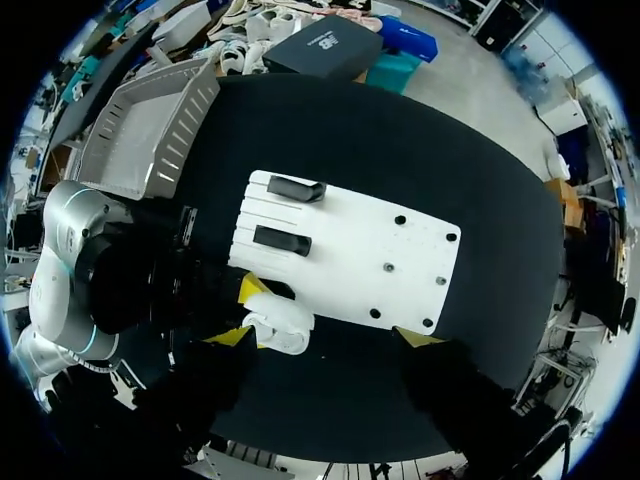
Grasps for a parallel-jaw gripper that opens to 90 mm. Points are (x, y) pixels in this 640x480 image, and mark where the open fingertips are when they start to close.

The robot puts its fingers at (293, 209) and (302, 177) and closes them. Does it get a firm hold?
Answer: Yes

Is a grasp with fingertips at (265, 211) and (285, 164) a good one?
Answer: Yes

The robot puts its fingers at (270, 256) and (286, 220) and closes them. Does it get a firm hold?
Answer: Yes

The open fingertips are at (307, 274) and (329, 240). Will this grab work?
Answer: No

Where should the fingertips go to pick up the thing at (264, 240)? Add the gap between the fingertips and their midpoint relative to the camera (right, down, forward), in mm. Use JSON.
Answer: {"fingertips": [[280, 257], [289, 223]], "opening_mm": 42, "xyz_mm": [-47, -13, 248]}

